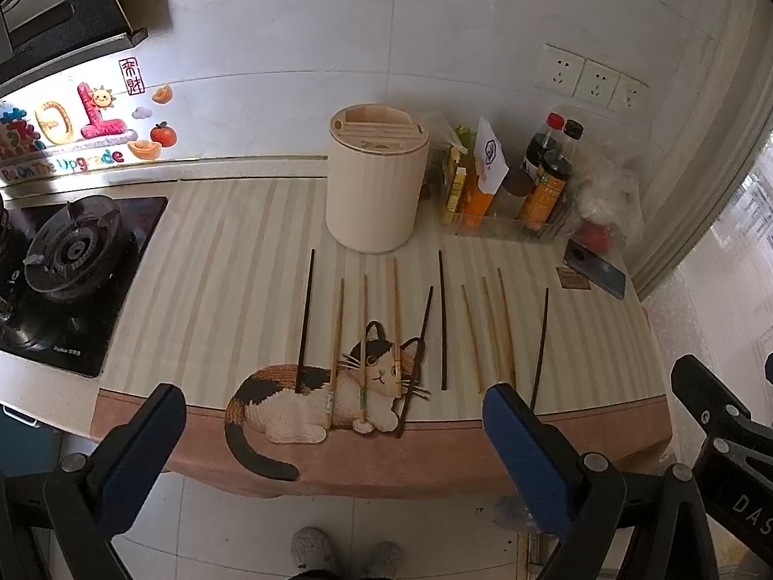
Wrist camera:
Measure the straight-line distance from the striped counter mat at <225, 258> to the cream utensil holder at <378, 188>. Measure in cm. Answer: ~25.7 cm
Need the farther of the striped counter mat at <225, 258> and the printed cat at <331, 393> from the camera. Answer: the striped counter mat
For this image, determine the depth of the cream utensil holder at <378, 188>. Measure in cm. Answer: ~43.9 cm
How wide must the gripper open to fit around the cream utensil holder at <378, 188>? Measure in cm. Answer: ~12.8 cm
